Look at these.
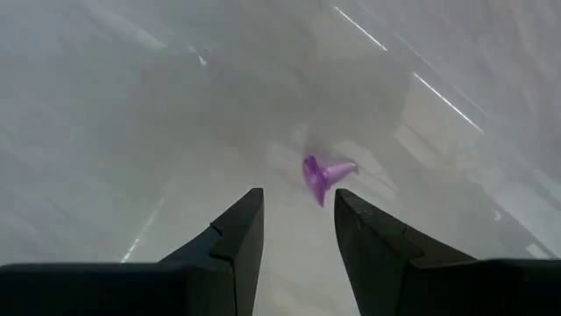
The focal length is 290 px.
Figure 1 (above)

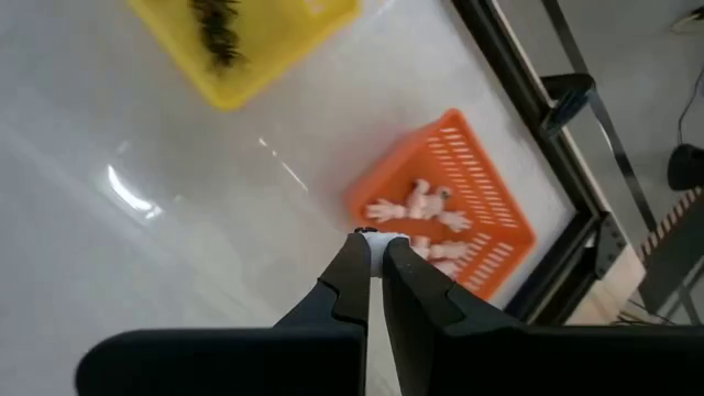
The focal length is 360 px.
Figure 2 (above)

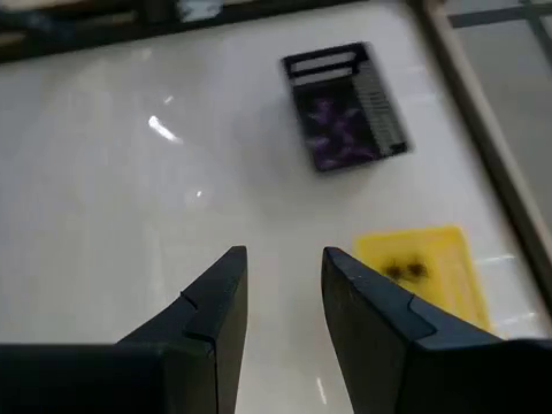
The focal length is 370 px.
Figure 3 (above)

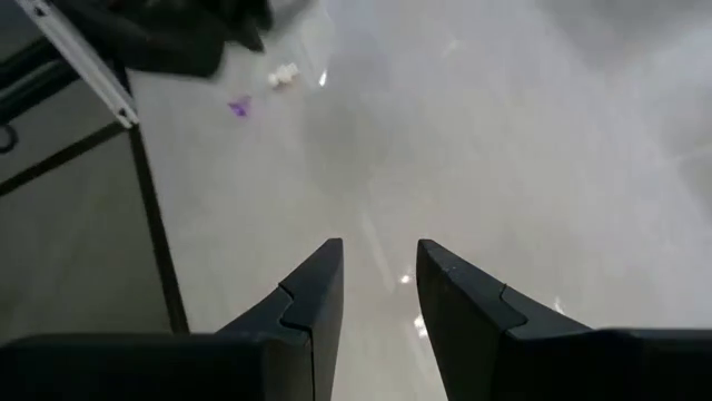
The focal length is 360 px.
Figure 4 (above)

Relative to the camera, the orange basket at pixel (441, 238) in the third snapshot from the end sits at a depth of 34.2 centimetres.
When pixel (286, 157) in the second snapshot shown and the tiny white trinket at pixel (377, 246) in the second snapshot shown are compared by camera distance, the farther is pixel (286, 157) in the second snapshot shown.
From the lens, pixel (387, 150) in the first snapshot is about 11.9 centimetres away.
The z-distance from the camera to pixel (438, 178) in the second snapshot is 33.0 centimetres.
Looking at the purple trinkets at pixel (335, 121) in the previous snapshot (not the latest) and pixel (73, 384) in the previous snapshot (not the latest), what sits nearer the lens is pixel (73, 384) in the previous snapshot (not the latest).
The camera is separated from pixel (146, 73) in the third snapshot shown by 49.8 centimetres.
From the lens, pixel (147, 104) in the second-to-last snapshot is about 48.2 centimetres away.
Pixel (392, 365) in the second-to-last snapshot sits 6.7 centimetres from the camera.
